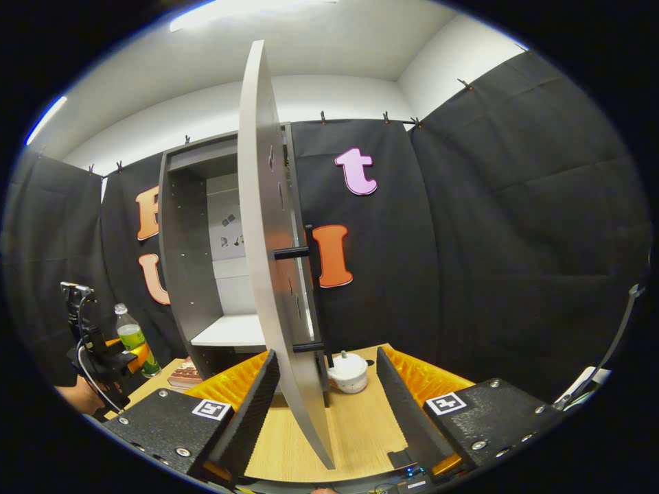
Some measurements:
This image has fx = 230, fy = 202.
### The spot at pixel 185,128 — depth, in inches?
Approximately 45.0 inches

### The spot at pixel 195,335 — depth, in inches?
Approximately 19.5 inches

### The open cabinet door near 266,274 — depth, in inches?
Approximately 5.6 inches

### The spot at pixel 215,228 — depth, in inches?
Approximately 29.2 inches

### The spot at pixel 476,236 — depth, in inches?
Approximately 34.3 inches

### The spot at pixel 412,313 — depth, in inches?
Approximately 39.3 inches

